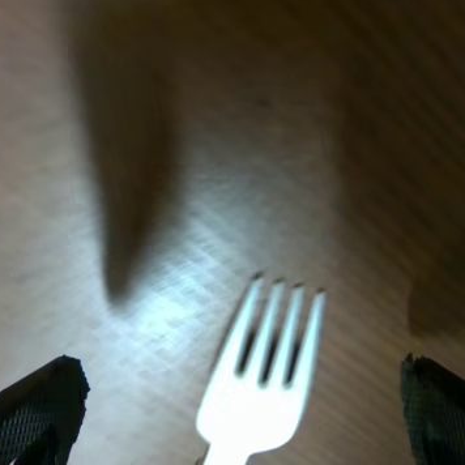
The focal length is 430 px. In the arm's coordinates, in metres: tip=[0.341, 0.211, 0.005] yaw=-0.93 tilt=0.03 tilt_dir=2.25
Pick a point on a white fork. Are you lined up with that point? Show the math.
White fork: pixel (251, 412)
Where the gripper would land: (236, 341)
Gap right in the image ≈ 0.004 m
Gap up in the image ≈ -0.022 m
Image right, in the arm's axes = (cos(yaw), sin(yaw)) = (cos(-0.93), sin(-0.93)) = (0.598, -0.802)
Image up, in the arm's axes = (-sin(yaw), cos(yaw)) = (0.802, 0.598)
Move = gap right × image right + gap up × image up = 0.004 × (0.598, -0.802) + (-0.022) × (0.802, 0.598) = (-0.015, -0.016) m
Target = tip + move = (0.341, 0.211) + (-0.015, -0.016) = (0.326, 0.195) m
Distance to move = √((-0.015)² + (-0.016)²) = 0.022 m
Lined up (within 0.02 m)? 0.022 ≥ 0.02, so no
